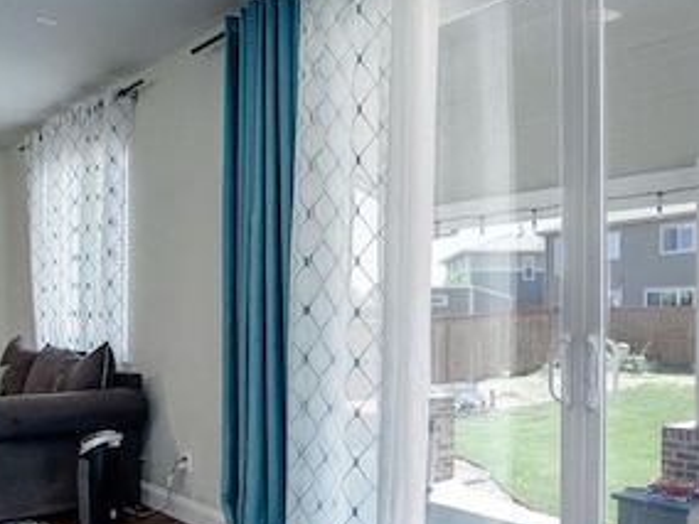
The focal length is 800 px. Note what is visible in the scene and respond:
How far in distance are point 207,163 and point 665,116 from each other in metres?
2.46

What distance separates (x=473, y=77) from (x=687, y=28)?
786 millimetres

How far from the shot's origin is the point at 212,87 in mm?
4200

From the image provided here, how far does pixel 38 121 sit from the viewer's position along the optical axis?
6017 millimetres

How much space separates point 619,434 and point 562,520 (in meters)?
0.33

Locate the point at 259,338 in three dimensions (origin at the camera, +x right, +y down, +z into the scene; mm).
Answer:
(-399, 344, 3495)

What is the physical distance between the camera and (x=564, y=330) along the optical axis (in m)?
2.51

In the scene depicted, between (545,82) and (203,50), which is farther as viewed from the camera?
(203,50)

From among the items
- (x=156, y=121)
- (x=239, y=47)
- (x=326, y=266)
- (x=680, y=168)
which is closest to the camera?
(x=680, y=168)

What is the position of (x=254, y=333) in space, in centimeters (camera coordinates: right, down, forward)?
(-42, 32, 350)

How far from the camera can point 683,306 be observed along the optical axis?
2.29 metres

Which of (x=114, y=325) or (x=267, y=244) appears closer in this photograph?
(x=267, y=244)

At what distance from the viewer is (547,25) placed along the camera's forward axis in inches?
107

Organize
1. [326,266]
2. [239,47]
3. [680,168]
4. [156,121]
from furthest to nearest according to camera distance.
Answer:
[156,121] > [239,47] > [326,266] > [680,168]

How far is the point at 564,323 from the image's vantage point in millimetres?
2518

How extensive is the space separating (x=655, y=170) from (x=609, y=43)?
0.43m

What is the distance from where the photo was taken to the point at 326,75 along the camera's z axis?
3189 mm

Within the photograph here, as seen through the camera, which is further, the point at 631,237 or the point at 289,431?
the point at 289,431

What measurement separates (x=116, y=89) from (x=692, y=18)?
3.62 m

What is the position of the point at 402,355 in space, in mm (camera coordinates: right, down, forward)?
(185, 337, 2800)

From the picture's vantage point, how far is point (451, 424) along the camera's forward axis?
293cm

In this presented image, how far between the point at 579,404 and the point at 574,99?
0.95 metres

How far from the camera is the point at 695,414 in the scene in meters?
2.25
